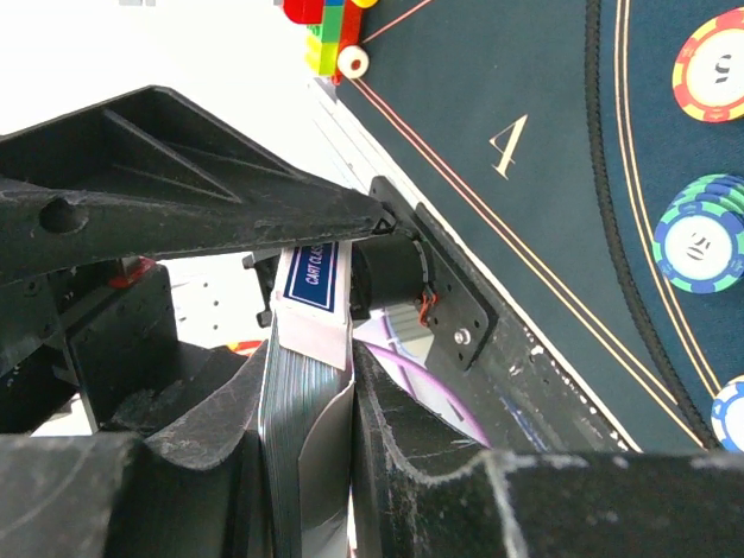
I need the approach-axis distance from the fingertips to the chip located at (x=732, y=55). Answer in centimetres. Reply in plain English. Around 11.6 centimetres forward.
Sideways distance, fingertips to the chip located at (x=732, y=55) (centimetres)? Reply in plain English. Best guess: 16.0 centimetres to the right.
